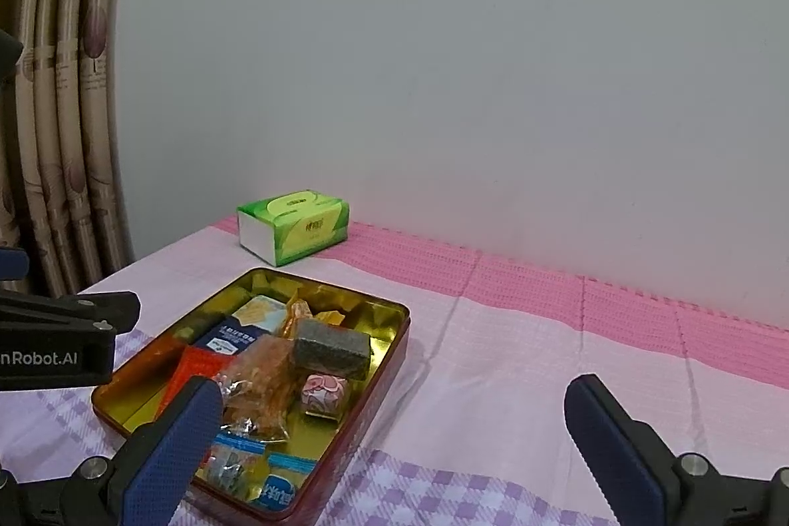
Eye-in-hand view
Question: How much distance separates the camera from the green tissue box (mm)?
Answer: 514 mm

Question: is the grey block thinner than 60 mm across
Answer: yes

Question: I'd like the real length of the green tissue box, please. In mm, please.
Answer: 161 mm

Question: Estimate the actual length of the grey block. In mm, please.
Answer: 61 mm

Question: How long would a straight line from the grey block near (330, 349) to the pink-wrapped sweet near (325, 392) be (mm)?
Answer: 34 mm

